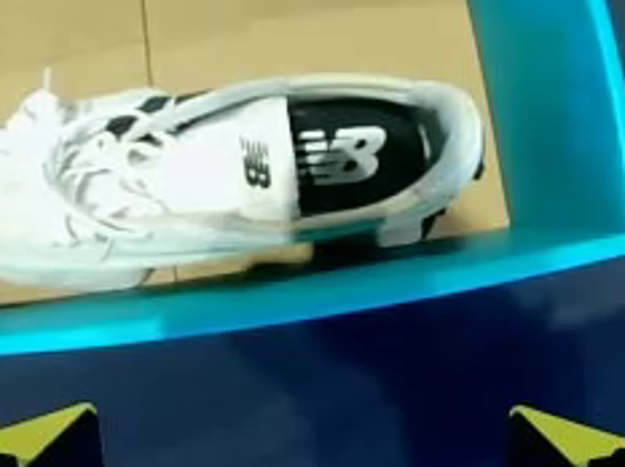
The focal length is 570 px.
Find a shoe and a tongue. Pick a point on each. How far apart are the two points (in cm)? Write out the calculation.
Shoe: at (111, 189), depth: about 24.6 cm
Tongue: at (229, 162), depth: about 23.9 cm
Offset across the image: about 5.7 cm
Depth offset = 24.6 - 23.9 = 0.7 cm
Distance = sqrt(offset across the image^2 + depth offset^2) = sqrt(5.7^2 + 0.7^2) = 5.7 cm
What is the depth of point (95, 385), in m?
0.33
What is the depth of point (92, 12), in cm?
33.3
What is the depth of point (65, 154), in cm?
24.3
